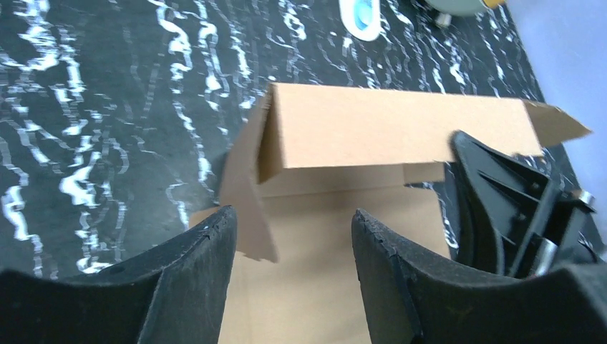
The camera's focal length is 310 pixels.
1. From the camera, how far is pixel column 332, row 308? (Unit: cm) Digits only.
38.3
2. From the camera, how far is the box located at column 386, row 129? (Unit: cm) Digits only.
23.3
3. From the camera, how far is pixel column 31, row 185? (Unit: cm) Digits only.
29.6
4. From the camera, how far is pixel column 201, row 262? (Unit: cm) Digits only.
9.5
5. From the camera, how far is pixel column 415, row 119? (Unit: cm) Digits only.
24.6
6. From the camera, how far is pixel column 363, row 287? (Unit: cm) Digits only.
12.3
